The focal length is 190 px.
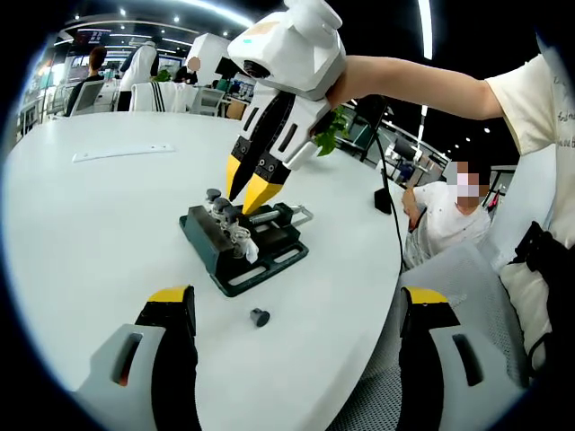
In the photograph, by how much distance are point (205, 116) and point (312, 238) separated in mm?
1074

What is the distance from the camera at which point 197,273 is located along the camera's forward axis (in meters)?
0.182

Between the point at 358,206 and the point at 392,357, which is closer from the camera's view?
the point at 392,357

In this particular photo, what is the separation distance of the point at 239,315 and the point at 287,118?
0.194 meters

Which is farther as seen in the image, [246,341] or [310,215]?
[310,215]

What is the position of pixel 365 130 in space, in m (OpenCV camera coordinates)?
(0.747, -0.820, 1.780)

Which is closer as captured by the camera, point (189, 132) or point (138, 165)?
point (138, 165)

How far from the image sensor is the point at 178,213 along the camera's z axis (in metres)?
0.246

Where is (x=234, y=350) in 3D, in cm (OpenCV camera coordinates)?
(-5.3, 12.6, 12.7)

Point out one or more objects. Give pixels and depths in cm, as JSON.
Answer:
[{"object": "loose stopper", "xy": [259, 315], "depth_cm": 15.8}]

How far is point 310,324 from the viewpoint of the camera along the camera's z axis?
18.2cm

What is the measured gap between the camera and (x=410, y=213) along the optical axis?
0.826 metres

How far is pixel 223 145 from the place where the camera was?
0.603 m

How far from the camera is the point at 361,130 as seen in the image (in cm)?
179.9

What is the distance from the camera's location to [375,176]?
139.3 centimetres

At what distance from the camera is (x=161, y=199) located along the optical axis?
0.824 feet

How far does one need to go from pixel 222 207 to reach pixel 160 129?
584mm

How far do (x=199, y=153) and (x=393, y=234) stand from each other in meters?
0.607
